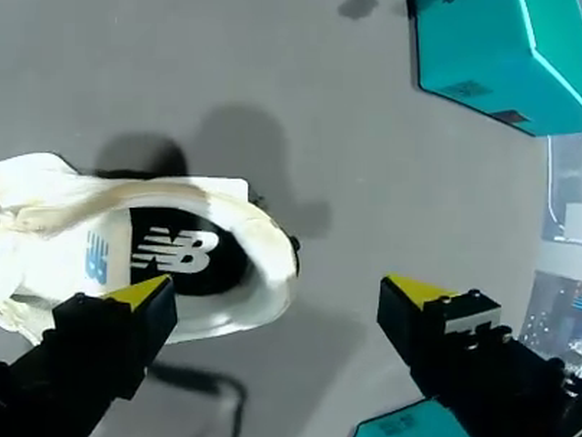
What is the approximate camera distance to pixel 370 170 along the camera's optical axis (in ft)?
0.89

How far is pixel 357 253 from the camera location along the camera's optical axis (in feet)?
0.91

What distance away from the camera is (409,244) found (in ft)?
0.98

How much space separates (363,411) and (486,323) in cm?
32.3

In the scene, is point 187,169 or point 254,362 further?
point 254,362

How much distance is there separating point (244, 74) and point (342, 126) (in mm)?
95

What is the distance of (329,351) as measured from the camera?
0.923ft

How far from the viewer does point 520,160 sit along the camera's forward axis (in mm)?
368

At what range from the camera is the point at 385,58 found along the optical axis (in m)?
0.26

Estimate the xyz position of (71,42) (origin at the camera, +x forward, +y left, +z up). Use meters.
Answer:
(0.167, 0.177, 0.134)

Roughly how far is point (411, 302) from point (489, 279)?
37.3 cm

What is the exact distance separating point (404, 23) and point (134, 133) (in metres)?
0.29

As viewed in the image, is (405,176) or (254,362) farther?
(405,176)

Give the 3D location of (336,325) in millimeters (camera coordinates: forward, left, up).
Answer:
(280, -44, -103)

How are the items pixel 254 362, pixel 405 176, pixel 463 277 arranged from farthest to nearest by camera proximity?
pixel 463 277 > pixel 405 176 > pixel 254 362

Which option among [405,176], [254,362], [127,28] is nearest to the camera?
[127,28]

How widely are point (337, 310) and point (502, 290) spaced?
303 millimetres

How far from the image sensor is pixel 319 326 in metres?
0.27

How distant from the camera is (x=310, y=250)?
0.26 metres

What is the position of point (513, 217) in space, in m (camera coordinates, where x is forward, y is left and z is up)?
(0.372, -0.334, -0.012)

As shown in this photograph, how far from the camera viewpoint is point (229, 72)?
21.7 centimetres

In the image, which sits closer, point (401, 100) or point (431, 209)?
point (401, 100)

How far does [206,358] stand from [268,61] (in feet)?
0.85
